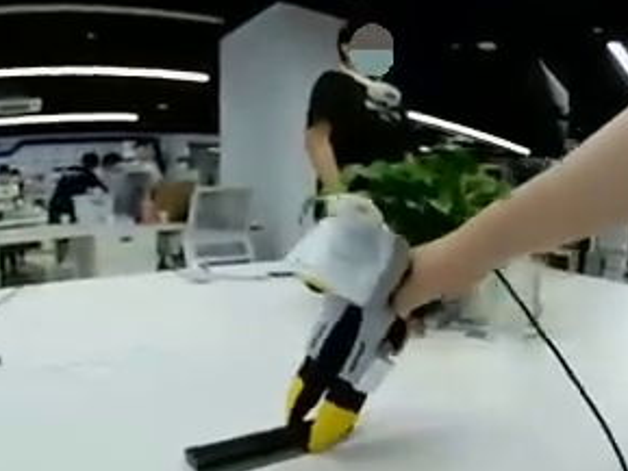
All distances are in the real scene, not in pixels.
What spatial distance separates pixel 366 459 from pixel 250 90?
349.7 cm

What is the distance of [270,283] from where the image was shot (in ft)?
3.476

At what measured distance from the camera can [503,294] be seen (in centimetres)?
74.1

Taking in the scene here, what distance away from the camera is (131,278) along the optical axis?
3.549ft

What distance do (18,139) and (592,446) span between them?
5.532 metres

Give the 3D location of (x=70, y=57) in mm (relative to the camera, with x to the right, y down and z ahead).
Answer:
(-2336, -1922, 3966)

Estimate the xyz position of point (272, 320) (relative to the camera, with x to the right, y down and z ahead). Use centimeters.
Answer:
(-6.9, 14.3, 76.6)

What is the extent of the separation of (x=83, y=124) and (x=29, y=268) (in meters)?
1.892

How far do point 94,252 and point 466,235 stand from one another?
103.76 inches

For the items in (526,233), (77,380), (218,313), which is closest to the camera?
(526,233)

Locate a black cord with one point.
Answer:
(585,396)

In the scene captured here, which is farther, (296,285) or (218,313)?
(296,285)

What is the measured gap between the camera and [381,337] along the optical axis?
34.5cm

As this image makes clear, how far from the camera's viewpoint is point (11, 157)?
433.7 cm

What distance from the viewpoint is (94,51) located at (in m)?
4.048

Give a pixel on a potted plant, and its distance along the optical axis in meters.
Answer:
[437, 194], 0.776 meters

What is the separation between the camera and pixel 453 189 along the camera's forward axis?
0.770 meters

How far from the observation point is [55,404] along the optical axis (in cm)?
39.6

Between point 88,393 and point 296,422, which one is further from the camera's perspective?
point 88,393
